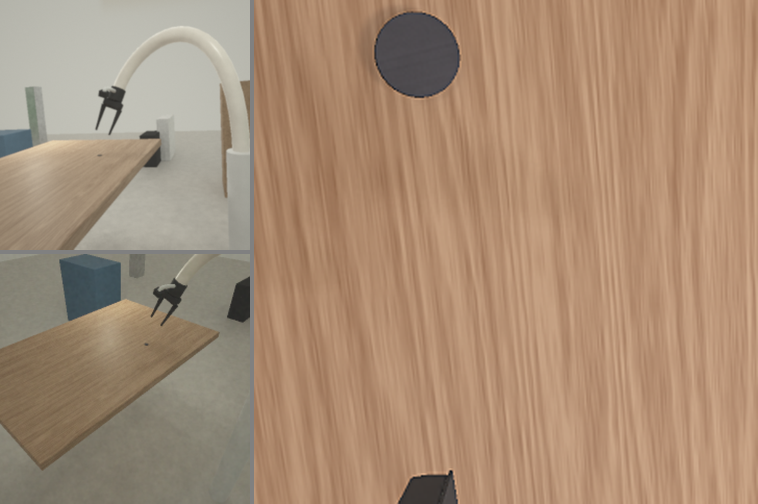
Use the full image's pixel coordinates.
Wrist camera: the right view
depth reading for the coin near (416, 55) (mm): 213
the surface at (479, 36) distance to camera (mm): 217
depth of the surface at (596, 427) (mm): 237
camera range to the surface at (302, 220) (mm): 215
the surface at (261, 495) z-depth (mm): 221
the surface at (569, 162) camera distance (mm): 226
